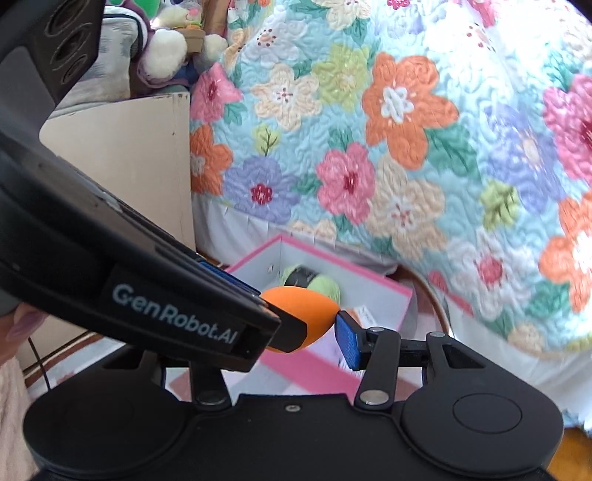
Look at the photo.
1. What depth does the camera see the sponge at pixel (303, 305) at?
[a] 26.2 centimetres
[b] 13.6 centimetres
[b] 13.6 centimetres
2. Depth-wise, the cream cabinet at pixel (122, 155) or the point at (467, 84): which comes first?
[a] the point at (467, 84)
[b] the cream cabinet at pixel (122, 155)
[a] the point at (467, 84)
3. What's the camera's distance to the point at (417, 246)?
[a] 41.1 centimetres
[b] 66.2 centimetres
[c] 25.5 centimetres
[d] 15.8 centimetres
[a] 41.1 centimetres
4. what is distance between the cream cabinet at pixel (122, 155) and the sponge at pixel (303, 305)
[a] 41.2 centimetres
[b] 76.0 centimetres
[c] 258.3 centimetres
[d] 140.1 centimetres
[a] 41.2 centimetres
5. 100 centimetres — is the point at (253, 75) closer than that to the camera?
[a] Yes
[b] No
[a] Yes
